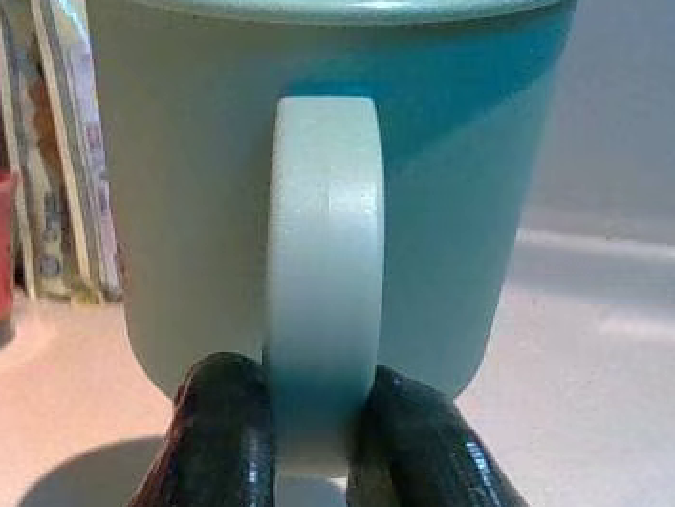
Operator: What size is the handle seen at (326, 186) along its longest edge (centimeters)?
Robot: 4.9 cm or so.
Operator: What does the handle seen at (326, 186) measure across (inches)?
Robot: roughly 0.5 in
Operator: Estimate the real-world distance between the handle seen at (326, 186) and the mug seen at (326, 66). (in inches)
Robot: That's roughly 1.0 in.
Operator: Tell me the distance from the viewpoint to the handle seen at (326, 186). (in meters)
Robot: Approximately 0.090 m.
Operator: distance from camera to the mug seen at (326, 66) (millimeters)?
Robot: Roughly 106 mm.
